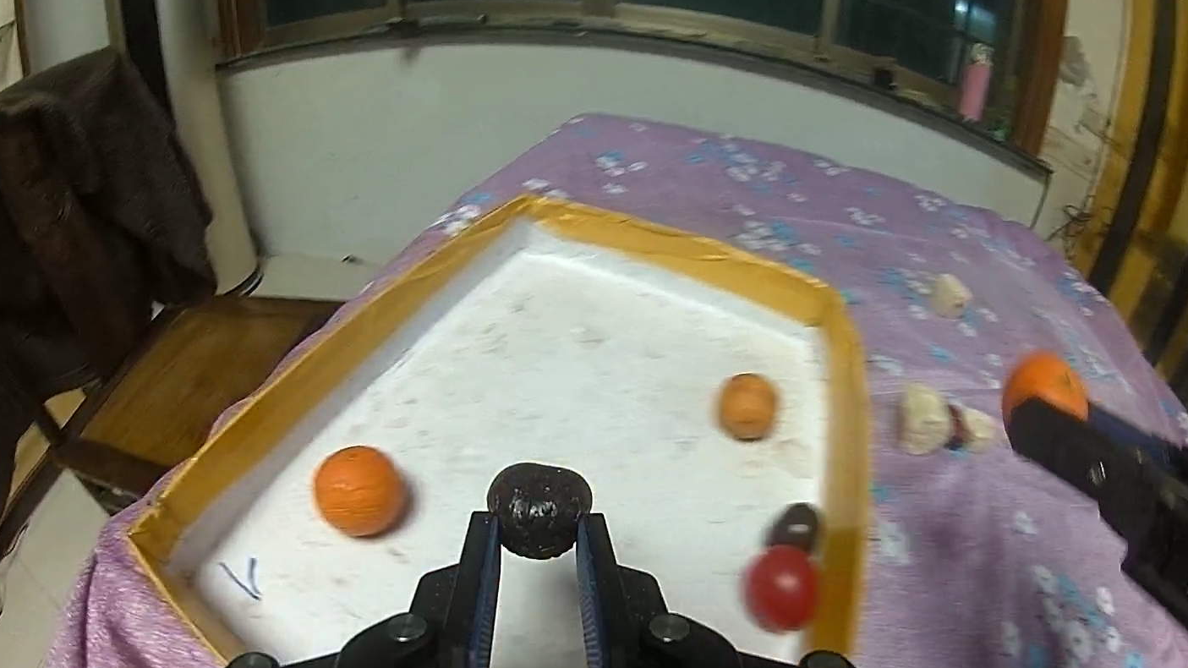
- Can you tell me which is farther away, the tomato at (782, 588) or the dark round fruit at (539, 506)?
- the tomato
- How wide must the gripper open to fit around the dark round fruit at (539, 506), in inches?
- 0.9 inches
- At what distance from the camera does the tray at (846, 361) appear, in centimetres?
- 23.7 centimetres
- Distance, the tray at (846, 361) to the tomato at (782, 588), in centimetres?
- 14.0 centimetres
